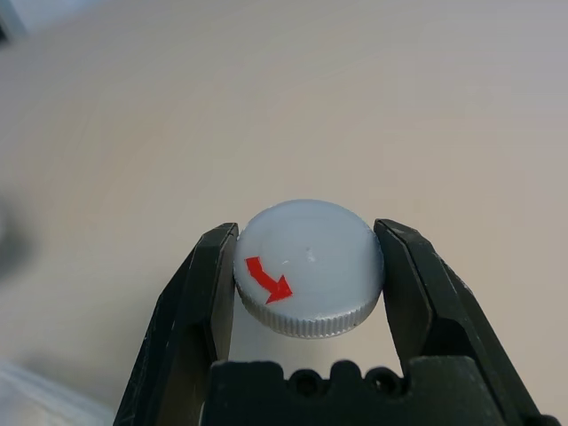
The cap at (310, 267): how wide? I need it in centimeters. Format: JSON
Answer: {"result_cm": 4.8}
